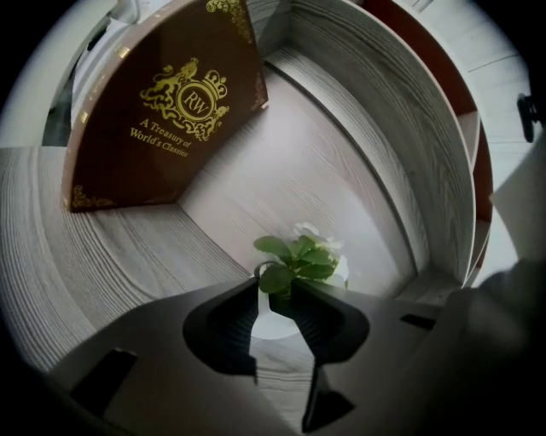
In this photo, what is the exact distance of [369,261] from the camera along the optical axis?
0.716 feet

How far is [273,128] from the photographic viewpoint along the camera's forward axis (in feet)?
0.538

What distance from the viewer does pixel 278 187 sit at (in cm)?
18.6

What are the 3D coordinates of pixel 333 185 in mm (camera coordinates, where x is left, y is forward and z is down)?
(-92, 184, -49)

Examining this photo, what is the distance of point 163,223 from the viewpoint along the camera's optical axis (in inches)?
5.50

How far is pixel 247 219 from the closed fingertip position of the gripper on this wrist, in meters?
0.112

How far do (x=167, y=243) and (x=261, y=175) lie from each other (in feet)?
0.501

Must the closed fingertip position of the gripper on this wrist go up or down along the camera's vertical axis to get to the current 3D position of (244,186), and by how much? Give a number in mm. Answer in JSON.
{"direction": "up", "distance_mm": 99}

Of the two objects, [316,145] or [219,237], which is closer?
[316,145]

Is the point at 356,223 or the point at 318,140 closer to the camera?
the point at 318,140

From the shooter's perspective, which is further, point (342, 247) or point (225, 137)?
point (342, 247)

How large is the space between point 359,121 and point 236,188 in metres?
0.215

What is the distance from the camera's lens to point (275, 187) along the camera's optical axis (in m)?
0.186

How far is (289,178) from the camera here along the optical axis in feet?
0.599

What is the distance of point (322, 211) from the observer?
0.639 feet

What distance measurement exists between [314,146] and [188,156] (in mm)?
172

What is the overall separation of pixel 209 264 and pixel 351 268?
25.2 centimetres

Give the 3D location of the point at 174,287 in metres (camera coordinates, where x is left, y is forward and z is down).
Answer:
(0.099, 0.100, 0.070)

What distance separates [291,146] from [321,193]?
0.274 feet

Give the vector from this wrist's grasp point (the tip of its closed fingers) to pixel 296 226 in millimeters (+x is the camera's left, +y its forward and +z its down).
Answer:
(-27, 90, -39)

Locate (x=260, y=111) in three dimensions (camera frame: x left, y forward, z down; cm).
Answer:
(2.0, 15.7, -15.5)

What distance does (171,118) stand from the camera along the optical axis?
79mm

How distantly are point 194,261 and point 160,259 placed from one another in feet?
0.139

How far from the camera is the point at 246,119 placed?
6.11 inches

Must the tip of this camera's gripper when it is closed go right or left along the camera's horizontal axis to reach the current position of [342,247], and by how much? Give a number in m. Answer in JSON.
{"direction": "right", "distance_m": 0.113}
